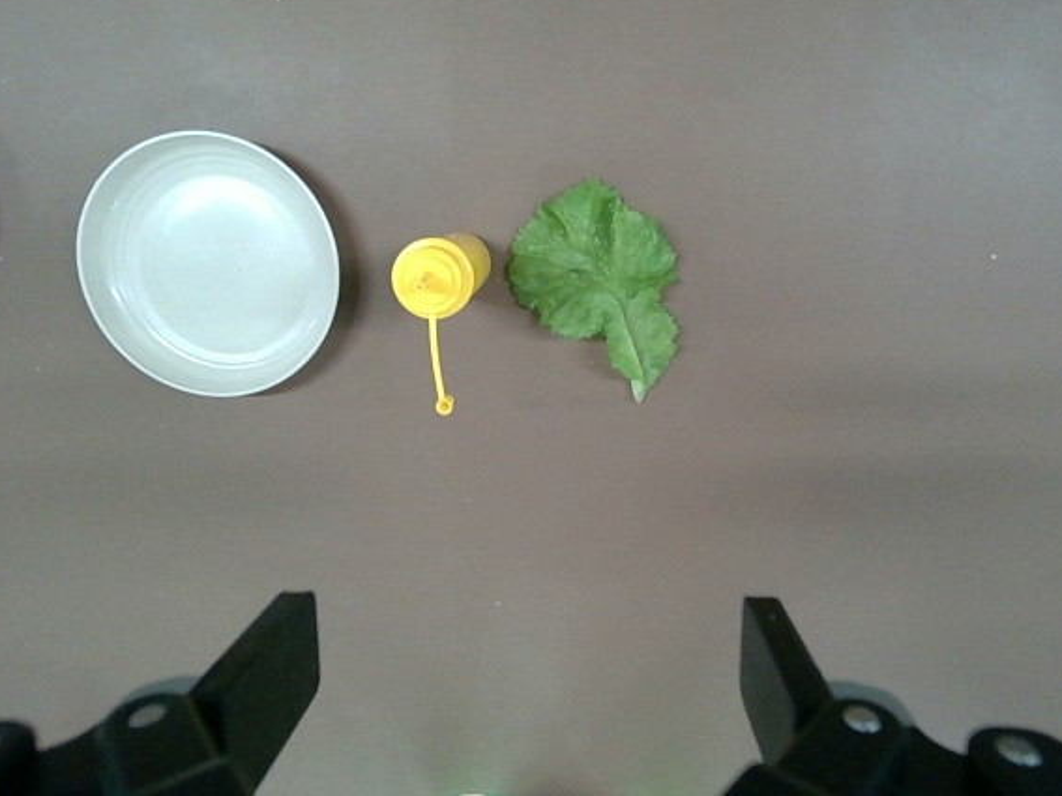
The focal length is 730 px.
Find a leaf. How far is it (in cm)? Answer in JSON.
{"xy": [592, 263], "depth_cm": 54.6}
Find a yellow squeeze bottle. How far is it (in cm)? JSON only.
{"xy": [439, 272], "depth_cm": 41.0}
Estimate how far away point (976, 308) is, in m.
0.561
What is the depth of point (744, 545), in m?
0.603
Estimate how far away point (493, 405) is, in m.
0.583
